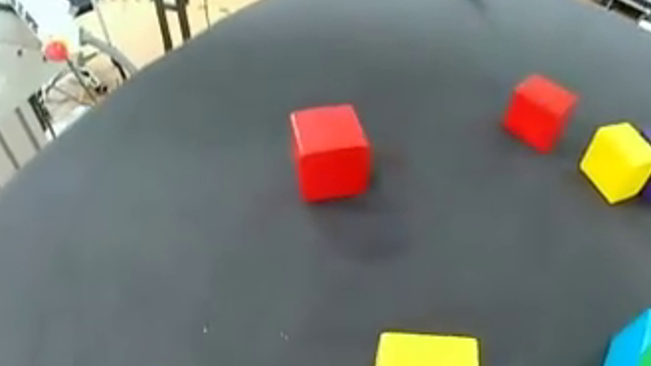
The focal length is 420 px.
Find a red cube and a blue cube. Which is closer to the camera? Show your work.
Red cube: at (329, 143), depth: about 17.1 cm
Blue cube: at (624, 355), depth: about 13.4 cm
Compare the depths: 13.4 < 17.1
Closer to the camera: blue cube
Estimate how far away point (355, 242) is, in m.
0.179
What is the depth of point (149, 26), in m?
1.980
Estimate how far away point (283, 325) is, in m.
0.154
